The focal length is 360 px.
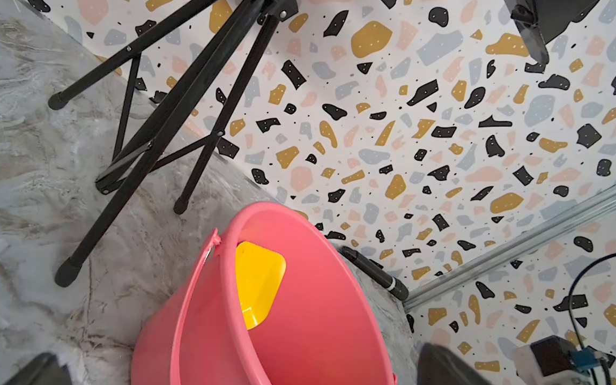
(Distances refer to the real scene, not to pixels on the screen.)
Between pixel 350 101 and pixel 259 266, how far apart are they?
394mm

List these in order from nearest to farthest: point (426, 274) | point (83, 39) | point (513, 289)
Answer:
point (83, 39)
point (513, 289)
point (426, 274)

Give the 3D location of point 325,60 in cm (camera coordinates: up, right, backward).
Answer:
(21.4, 2.5, -62.6)

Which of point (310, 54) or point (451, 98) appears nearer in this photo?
point (310, 54)

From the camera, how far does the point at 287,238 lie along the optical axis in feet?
1.306

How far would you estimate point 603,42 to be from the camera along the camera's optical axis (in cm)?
69.0

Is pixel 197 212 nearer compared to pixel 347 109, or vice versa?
pixel 197 212

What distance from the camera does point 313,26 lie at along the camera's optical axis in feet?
1.925

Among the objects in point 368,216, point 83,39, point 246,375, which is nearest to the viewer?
point 246,375

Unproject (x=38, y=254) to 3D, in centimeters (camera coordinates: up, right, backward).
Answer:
(-5.7, -26.0, -31.3)

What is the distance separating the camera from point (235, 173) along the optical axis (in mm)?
669

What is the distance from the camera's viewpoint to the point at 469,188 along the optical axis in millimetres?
852

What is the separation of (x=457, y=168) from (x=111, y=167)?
0.683m

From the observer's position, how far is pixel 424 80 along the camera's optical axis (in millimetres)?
679

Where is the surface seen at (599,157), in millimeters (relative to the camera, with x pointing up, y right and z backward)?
(73, 576, -846)

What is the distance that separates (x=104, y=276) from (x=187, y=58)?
374 mm

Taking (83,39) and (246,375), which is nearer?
(246,375)

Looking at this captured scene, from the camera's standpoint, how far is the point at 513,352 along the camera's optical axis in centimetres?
87.1

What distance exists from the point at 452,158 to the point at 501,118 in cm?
10.8

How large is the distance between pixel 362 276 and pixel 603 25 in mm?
608

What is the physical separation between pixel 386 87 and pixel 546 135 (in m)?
0.347

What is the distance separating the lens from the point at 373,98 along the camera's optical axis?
685 mm

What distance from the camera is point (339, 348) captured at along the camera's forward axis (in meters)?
0.400
